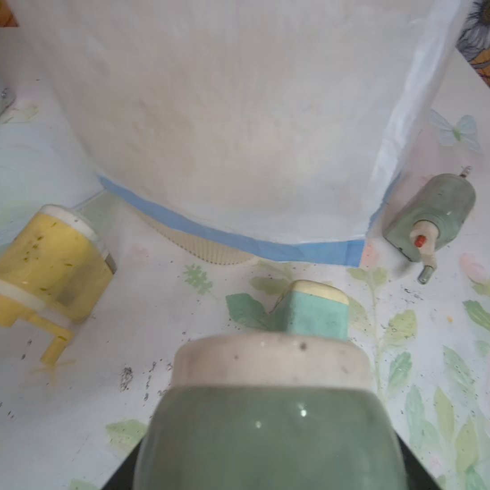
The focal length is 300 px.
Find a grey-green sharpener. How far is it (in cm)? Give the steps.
Position in the image: (426, 224)
Edges: (413, 197), (456, 234)
Size in pixels = √((456 − 413)² + (234 − 197)²) = 57 px
Physical size ≈ 5.9 cm
Distance = focal length × physical size / size in pixels = 300 × 5.9 / 57 = 31.1 cm
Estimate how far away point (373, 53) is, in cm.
11.5
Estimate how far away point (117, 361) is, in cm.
27.4
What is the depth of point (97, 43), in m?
0.133
